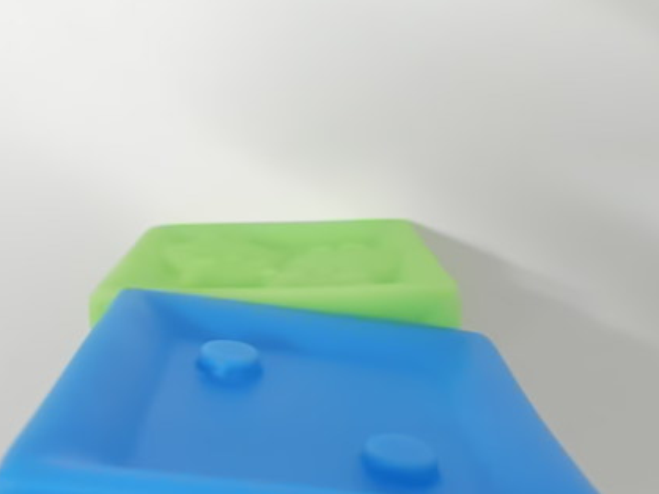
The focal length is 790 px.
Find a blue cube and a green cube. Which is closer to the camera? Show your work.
Blue cube: pixel (249, 493), depth ≈ 6.8 cm
Green cube: pixel (371, 269), depth ≈ 12.8 cm
Depths: 6.8 < 12.8
Closer: blue cube
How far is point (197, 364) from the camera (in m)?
0.09
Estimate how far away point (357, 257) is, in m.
0.14
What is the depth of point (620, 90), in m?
0.15
